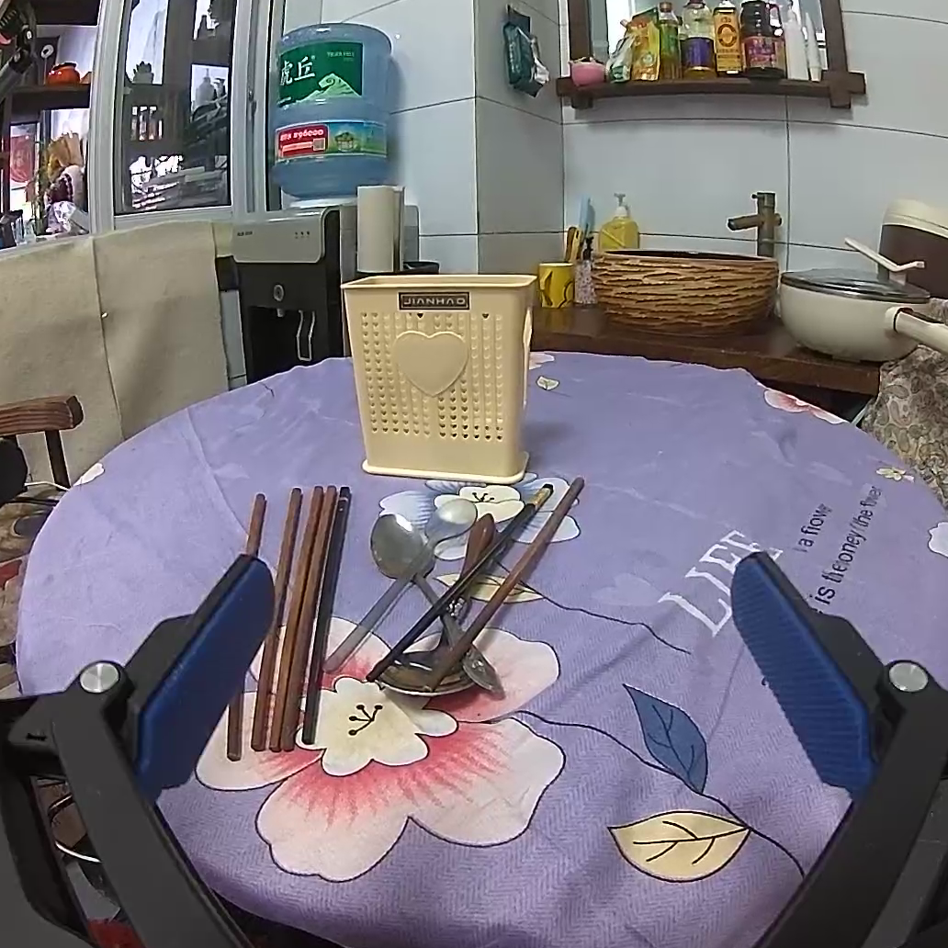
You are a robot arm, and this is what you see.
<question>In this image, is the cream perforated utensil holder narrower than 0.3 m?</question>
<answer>Yes</answer>
